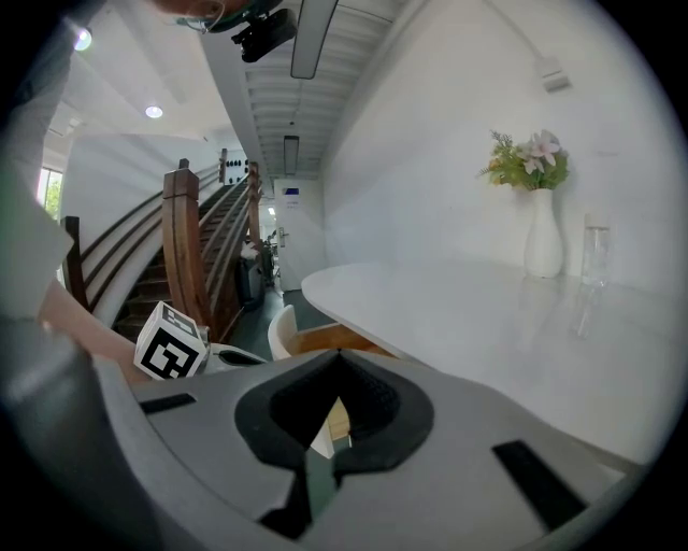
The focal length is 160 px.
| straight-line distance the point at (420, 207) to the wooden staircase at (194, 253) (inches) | 49.3 |
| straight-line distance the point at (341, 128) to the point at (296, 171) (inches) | 56.3 |
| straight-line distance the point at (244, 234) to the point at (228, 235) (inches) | 33.1 |
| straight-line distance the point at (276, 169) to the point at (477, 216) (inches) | 152.7 |
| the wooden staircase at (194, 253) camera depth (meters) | 0.715 |
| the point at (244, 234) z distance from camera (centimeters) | 227.0 |
